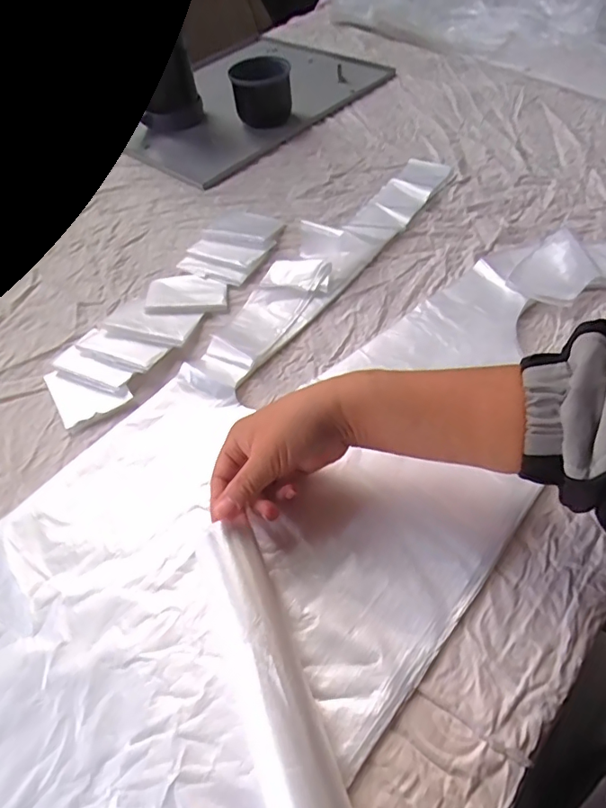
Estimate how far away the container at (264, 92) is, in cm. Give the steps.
Edges: (260, 56), (260, 129)
True span ~ 11.0 cm
Span in pixels = 129 - 56 = 73 px
Focal length ~ 510 px
Distance = focal length * true span / span in pixels = 510 * 11.0 / 73 = 76.8 cm
